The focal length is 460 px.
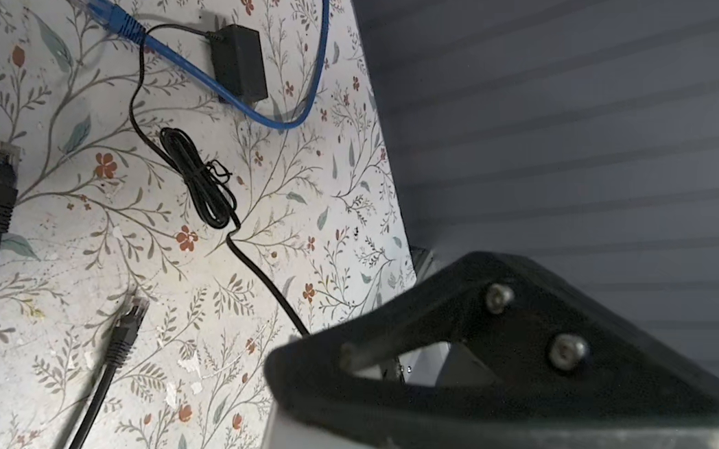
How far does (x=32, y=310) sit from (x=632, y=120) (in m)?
0.637

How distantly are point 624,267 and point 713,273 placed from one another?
0.085m

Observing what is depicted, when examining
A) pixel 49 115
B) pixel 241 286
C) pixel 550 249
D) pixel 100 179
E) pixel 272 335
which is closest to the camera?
pixel 49 115

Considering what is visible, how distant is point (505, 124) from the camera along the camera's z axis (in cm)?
66.3

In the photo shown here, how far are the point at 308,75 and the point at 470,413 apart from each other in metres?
0.442

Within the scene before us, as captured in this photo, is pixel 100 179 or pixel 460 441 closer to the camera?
pixel 460 441

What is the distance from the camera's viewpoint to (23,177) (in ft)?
0.711

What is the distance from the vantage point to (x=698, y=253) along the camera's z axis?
647 millimetres

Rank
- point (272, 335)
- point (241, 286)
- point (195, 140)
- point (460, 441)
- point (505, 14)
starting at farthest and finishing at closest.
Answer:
point (505, 14), point (272, 335), point (241, 286), point (195, 140), point (460, 441)

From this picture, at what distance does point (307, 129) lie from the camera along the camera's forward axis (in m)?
0.474

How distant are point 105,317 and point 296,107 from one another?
278 millimetres

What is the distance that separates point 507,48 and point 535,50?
3.1 centimetres

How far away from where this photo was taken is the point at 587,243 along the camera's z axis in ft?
2.248

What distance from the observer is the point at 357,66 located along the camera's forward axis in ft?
1.929

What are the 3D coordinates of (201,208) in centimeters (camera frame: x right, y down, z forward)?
(-11.8, -1.1, 32.8)

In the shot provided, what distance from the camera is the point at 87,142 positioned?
0.252 meters

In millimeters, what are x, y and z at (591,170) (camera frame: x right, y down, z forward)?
(273, -57, 649)

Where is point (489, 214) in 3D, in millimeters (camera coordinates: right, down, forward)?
(175, -9, 716)

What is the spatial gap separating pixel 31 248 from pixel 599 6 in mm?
603

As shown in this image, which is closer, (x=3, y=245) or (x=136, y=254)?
(x=3, y=245)

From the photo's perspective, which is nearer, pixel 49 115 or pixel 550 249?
pixel 49 115

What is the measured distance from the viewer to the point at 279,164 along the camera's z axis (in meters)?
0.427

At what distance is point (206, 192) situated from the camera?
0.330m
